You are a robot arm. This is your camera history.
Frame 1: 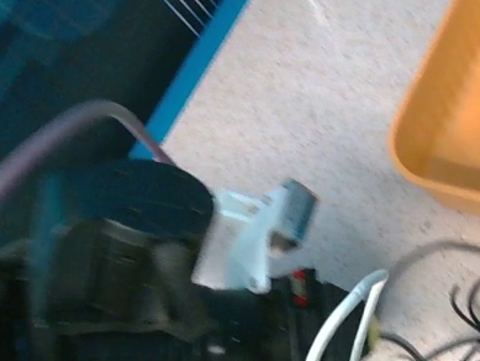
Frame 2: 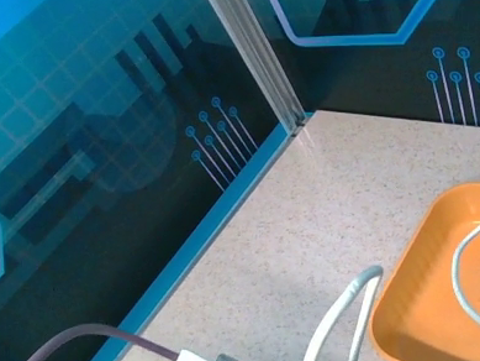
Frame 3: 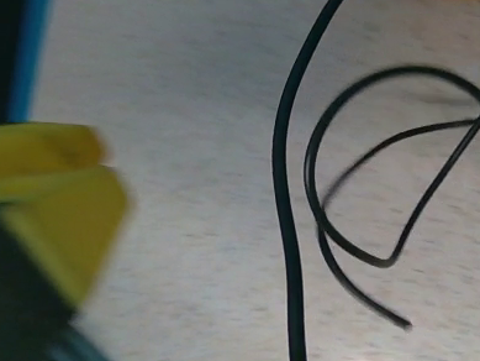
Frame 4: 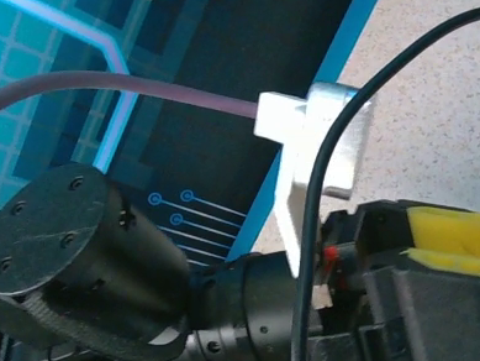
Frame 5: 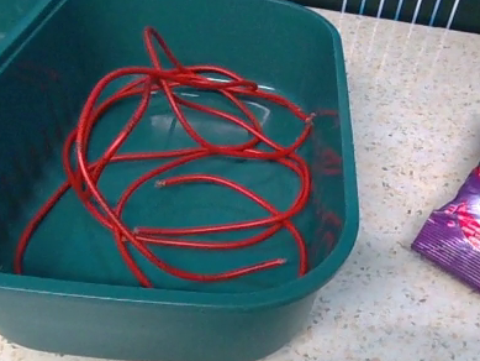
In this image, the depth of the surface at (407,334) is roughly 8.4 inches.
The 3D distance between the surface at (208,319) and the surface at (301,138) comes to 6.7 inches.
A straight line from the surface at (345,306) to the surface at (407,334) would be 1.3 inches long.
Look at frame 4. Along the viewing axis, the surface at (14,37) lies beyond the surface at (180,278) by 13.5 inches.
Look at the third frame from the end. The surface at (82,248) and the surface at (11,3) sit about 21.4 inches from each other.
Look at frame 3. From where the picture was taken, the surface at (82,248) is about 5.3 inches away.
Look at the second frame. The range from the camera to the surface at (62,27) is 27.1 inches.
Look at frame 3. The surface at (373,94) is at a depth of 10.4 inches.
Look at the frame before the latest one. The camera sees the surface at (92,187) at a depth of 7.3 inches.
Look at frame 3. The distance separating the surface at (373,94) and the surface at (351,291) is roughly 4.3 inches.
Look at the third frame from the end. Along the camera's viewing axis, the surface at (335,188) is 10.8 inches out.
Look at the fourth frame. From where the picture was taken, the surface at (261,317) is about 7.8 inches away.
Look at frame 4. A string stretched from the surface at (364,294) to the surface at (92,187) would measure 4.4 inches.
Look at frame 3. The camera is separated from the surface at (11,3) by 23.1 inches.
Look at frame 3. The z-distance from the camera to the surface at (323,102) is 11.3 inches.
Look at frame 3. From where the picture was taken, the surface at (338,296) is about 10.4 inches away.
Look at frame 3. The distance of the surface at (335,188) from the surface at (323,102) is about 2.0 inches.
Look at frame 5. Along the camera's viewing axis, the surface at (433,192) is 11.5 inches out.
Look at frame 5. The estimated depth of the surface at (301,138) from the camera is 11.9 inches.
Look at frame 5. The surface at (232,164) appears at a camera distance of 11.6 inches.
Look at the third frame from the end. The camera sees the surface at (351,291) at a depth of 10.2 inches.
